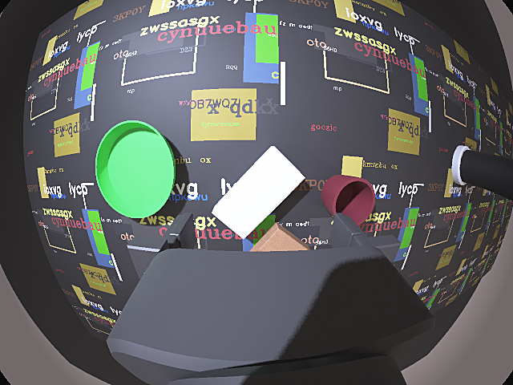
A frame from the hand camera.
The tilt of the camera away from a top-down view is 15 degrees.
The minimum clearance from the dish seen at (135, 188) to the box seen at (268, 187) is 6 centimetres.
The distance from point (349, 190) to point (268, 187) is 12 centimetres.
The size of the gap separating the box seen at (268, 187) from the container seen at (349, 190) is 4 centimetres.
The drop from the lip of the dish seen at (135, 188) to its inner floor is 2 centimetres.
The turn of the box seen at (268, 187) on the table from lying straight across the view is 46 degrees.
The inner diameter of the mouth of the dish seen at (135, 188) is 12 centimetres.
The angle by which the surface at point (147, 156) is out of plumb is 90 degrees.
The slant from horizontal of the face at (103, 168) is 72 degrees.
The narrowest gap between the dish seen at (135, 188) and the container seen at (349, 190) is 19 centimetres.
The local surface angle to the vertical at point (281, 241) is 90 degrees.
